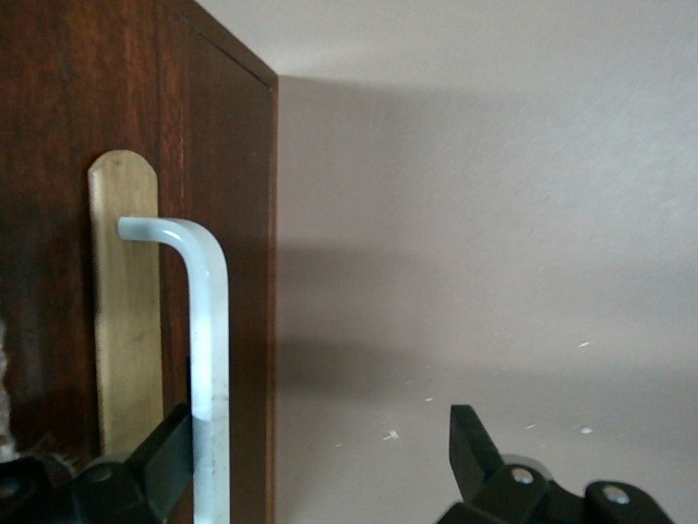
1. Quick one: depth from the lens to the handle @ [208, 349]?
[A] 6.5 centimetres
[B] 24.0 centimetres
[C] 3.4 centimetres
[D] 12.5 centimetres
D
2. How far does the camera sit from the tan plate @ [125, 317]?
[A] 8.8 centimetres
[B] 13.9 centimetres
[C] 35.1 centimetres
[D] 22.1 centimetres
B
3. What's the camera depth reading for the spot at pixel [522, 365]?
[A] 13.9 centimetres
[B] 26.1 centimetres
B
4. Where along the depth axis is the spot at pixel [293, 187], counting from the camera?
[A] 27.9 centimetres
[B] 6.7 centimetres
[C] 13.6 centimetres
A
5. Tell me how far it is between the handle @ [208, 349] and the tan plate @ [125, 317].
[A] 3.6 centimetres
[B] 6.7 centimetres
A
